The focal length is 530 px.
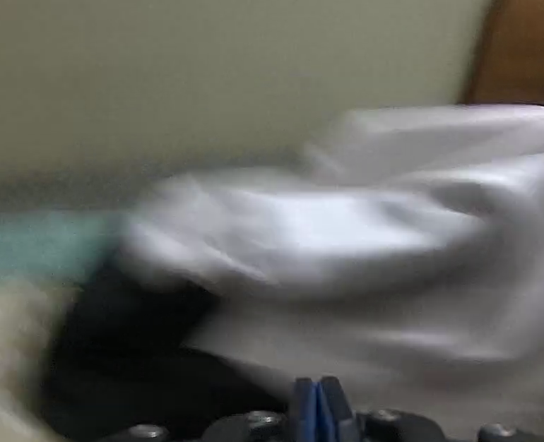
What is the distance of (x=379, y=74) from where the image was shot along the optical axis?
0.537m

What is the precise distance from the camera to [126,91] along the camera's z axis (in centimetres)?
48.8

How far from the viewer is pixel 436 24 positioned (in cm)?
52.6

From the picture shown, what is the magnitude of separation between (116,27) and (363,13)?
0.797 feet

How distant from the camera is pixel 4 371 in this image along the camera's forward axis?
8.64 inches

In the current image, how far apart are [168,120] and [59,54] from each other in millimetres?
127

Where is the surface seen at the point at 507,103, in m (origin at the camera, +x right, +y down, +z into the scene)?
(0.264, -0.138, 0.551)

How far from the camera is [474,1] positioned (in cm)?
52.1

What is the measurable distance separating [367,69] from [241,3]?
14.8 centimetres

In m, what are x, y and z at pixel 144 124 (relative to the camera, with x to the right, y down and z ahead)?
(-0.125, -0.095, 0.504)

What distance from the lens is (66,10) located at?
17.43 inches

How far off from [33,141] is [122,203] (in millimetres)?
139

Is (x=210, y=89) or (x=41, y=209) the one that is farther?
(x=210, y=89)

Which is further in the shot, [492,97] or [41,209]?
[492,97]

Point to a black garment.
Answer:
(128, 349)

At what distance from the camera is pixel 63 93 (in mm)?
473

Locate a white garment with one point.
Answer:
(403, 264)

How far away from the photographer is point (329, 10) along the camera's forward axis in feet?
1.636
